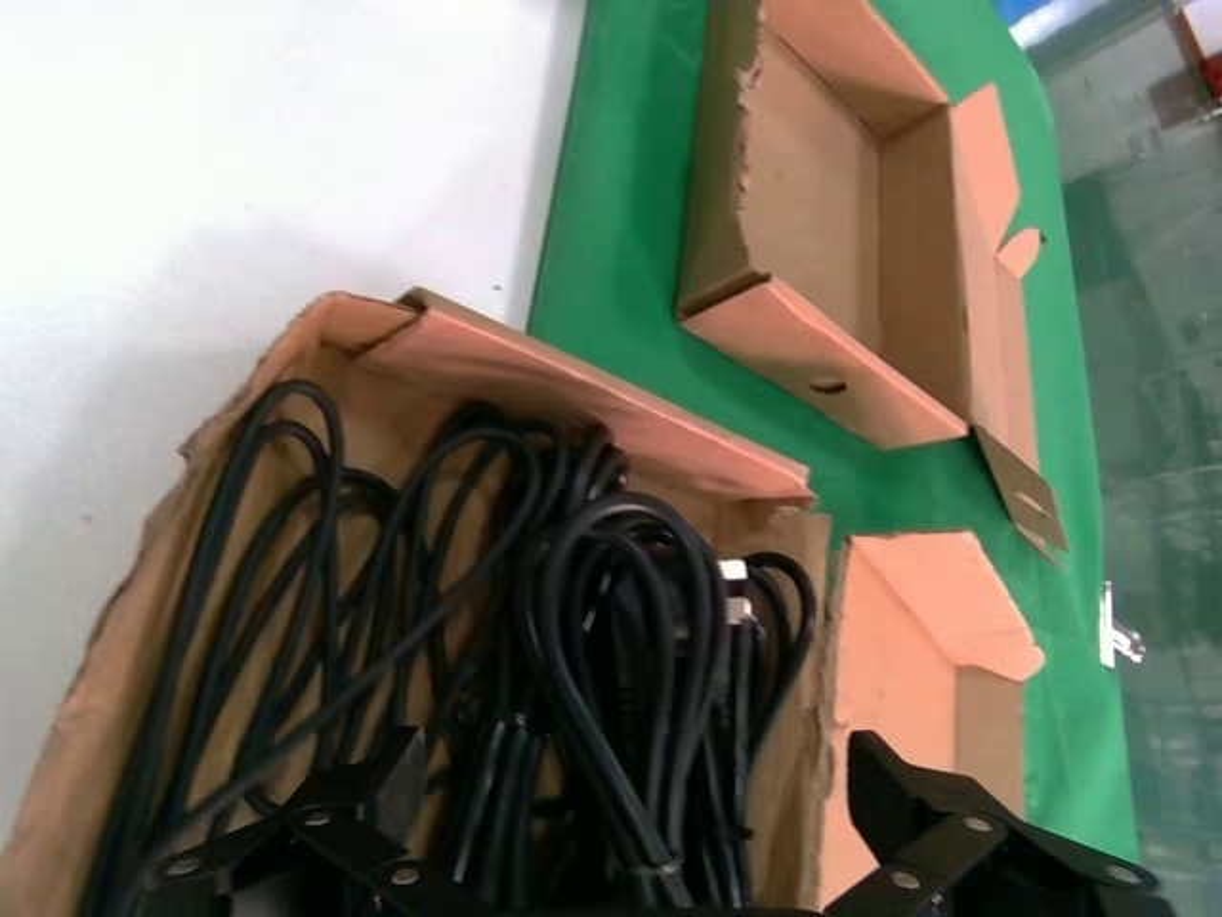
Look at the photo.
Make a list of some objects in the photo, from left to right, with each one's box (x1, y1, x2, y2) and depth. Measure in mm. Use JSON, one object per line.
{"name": "open cardboard box", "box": [0, 290, 857, 917], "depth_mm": 239}
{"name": "green tablecloth", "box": [531, 0, 1136, 858], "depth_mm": 318}
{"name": "open cardboard box", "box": [678, 0, 1067, 550], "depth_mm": 462}
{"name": "open cardboard box", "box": [819, 531, 1044, 906], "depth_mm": 403}

